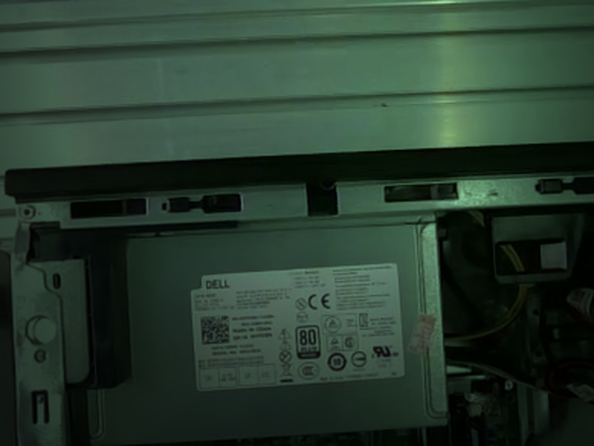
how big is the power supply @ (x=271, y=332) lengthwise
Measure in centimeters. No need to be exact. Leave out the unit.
11
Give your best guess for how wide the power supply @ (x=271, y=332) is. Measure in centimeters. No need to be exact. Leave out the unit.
8
